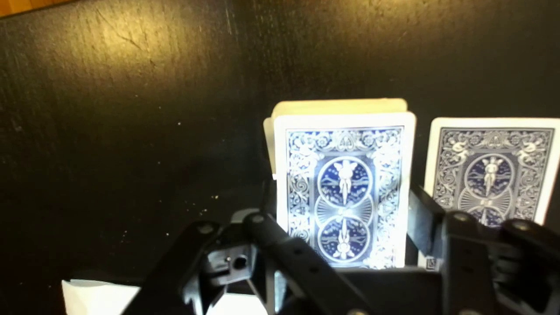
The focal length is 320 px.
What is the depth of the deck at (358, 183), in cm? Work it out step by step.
Actual span ~ 6.2 cm
Opposite edges: (276, 183), (409, 183)
Span in the image = 409 - 276 = 133 px
Depth = focal length * actual span / span in the image = 320 * 6.2 / 133 = 14.9 cm
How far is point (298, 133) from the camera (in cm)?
14.9
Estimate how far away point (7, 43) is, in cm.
16.9
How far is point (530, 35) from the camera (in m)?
0.151
